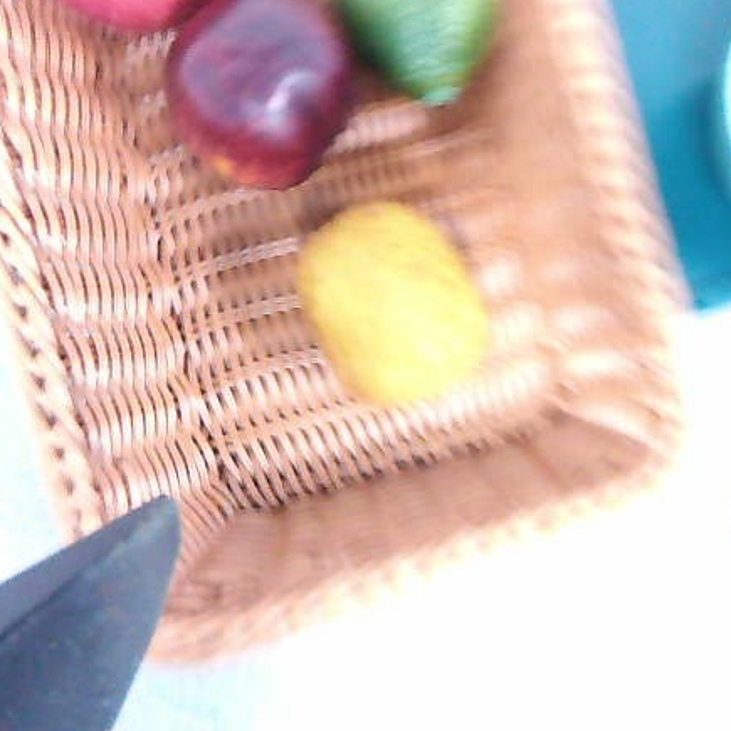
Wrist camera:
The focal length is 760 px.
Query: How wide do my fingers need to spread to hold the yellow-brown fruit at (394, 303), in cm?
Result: 5.2
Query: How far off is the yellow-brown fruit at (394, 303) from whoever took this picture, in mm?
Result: 237
